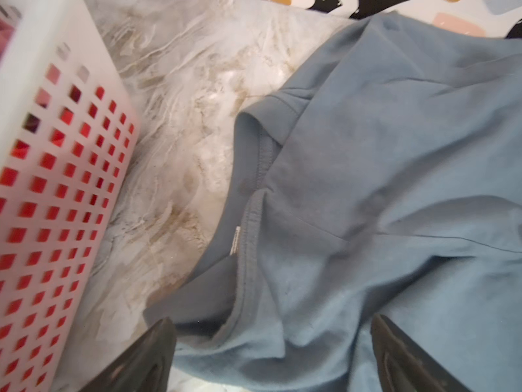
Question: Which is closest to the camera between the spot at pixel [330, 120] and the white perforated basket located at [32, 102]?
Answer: the white perforated basket located at [32, 102]

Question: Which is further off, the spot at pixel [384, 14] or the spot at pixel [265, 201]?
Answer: the spot at pixel [384, 14]

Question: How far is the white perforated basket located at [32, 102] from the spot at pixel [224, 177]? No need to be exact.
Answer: approx. 0.11m

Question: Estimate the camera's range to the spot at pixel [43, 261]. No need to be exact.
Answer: approx. 0.11m

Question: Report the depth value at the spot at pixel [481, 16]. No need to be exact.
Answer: approx. 0.19m

